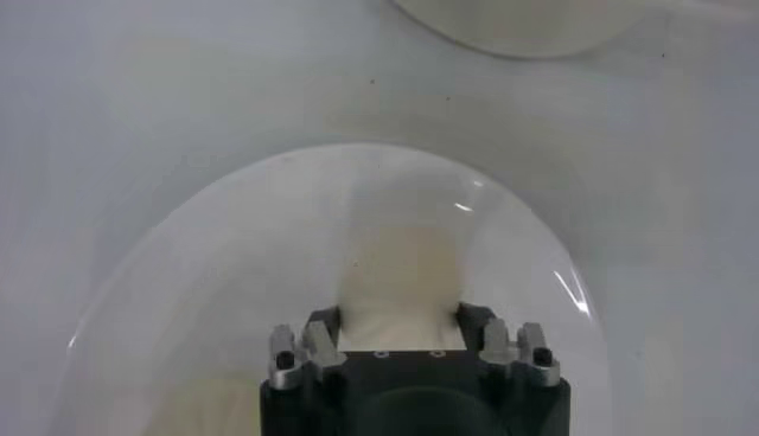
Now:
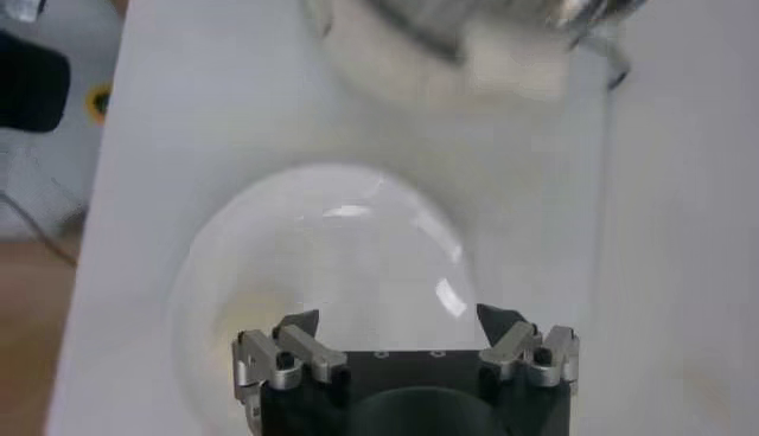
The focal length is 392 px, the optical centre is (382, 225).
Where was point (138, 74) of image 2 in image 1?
out of view
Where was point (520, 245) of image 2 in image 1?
[677, 279]
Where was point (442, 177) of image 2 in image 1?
[551, 165]
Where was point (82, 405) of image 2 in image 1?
out of view
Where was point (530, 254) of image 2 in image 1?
[695, 292]
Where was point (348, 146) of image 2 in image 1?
[390, 113]
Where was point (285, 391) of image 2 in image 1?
on the gripper
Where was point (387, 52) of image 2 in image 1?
out of view
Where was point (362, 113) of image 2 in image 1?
[414, 56]
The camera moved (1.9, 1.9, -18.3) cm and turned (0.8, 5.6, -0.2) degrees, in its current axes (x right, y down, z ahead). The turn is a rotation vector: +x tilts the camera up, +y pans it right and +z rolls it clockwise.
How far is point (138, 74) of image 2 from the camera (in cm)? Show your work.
Match in image 1: out of view, so can't triangulate
Depth ≈ 37.2 cm
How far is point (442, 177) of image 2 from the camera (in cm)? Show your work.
Match in image 1: (551, 165)
Lens distortion: small
With the camera's turn undone = (551, 165) rotated by (-0.8, -5.6, 0.2) degrees = (507, 173)
Parallax in x = 507 − 442 = 65 px
Pixels from centre = 507 − 382 = 125 px
Depth = (focal length × move right − pixels from centre × move ahead) / parallax = (392 × 1.9 − 125 × (-18.3)) / 65 = (744.8 − (-2287.5)) / 65 = 3032.3 / 65 = 46.7 cm
